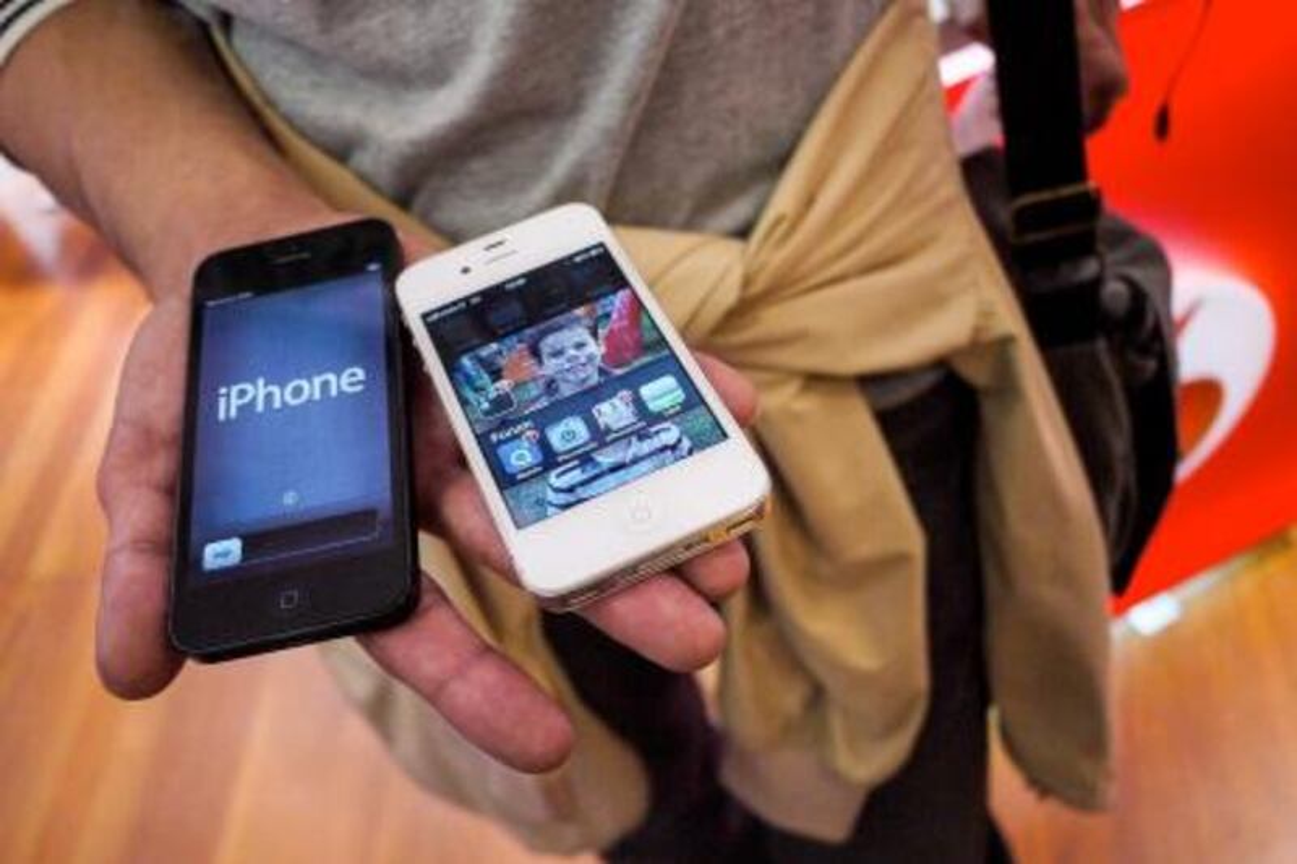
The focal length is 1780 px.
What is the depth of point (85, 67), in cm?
55.4
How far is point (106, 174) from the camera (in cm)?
54.8
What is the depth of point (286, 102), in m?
0.544
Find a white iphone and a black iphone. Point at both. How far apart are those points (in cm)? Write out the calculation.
White iphone: pixel (579, 406), depth ~ 50.0 cm
Black iphone: pixel (292, 446), depth ~ 50.2 cm
Offset in the image plane ~ 8.2 cm
Depth offset = 50.2 - 50.0 = 0.2 cm
Distance = sqrt(offset in the image plane**2 + depth offset**2) = sqrt(8.2**2 + 0.2**2) = 8.2 cm
